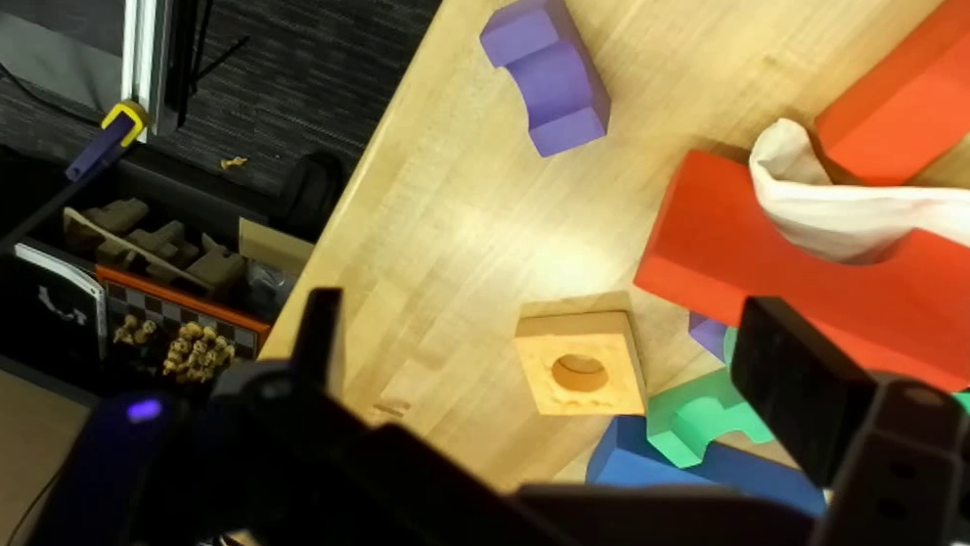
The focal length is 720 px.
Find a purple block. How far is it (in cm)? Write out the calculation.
Position in the image: (551, 73)
Endpoints: (512, 3), (580, 145)
Apparent span = √((580 − 512)² + (145 − 3)²) = 157 px
Actual span ≈ 8.1 cm
Depth = focal length × actual span / apparent span = 720 × 8.1 / 157 = 37.1 cm
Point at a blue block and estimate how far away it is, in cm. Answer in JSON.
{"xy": [752, 475], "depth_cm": 51.7}
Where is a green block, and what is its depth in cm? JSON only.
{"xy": [703, 416], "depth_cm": 49.4}
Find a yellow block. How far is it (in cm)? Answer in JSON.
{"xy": [566, 343], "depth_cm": 49.5}
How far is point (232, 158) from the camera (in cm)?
176.8
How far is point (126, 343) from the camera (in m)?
1.508
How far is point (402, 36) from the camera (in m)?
1.467
